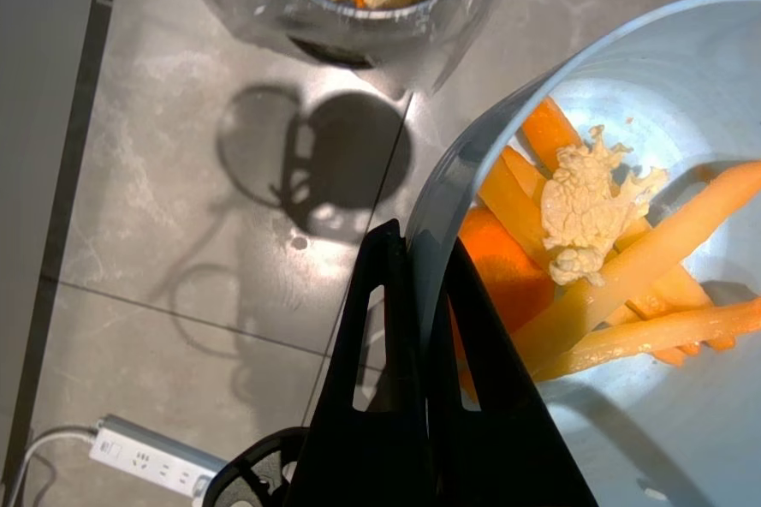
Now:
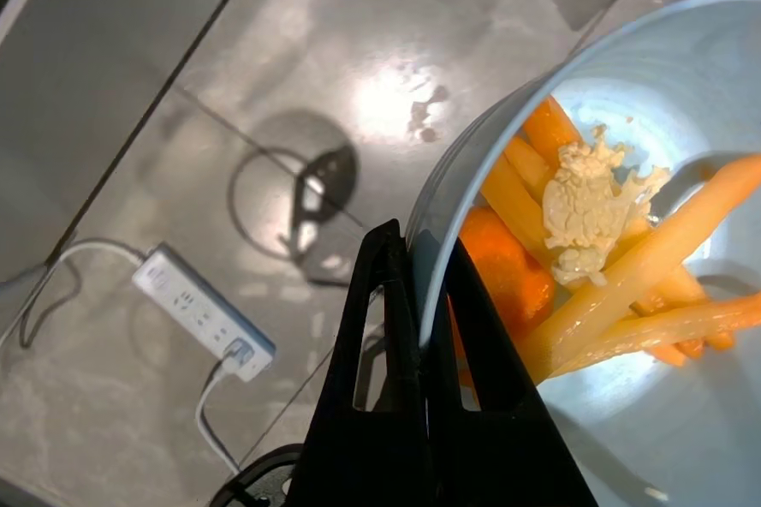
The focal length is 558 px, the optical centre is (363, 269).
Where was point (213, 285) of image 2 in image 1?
[165, 434]
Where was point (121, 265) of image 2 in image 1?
[80, 444]
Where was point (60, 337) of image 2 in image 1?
out of view
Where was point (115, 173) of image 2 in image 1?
[43, 371]
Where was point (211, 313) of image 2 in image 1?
[169, 462]
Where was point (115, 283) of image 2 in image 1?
[82, 460]
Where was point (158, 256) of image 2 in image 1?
[105, 430]
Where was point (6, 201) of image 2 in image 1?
out of view
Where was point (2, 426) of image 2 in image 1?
out of view
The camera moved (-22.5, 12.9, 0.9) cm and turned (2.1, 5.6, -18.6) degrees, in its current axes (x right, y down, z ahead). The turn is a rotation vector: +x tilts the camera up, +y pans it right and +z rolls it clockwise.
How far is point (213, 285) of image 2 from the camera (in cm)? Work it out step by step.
Match in image 1: (165, 434)
Lens distortion: small
With the camera's turn undone = (165, 434) rotated by (-2.1, -5.6, 18.6) degrees = (51, 379)
Shift in x = 51 − 213 = -162 px
Pixels from centre = 51 − 363 = -312 px
Depth = (focal length × move right − pixels from centre × move ahead) ÷ shift = (558 × (-22.5) − (-312) × 0.9) ÷ (-162) = (-12555 − (-280.8)) ÷ (-162) = -12274.2 ÷ (-162) = 75.8 cm
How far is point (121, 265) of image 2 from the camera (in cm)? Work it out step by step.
Match in image 1: (80, 444)
Lens distortion: small
With the camera's turn undone = (80, 444) rotated by (-2.1, -5.6, 18.6) degrees = (-43, 362)
Shift in x = -43 − 121 = -164 px
Pixels from centre = -43 − 363 = -406 px
Depth = (focal length × move right − pixels from centre × move ahead) ÷ shift = (558 × (-22.5) − (-406) × 0.9) ÷ (-164) = (-12555 − (-365.4)) ÷ (-164) = -12189.6 ÷ (-164) = 74.3 cm
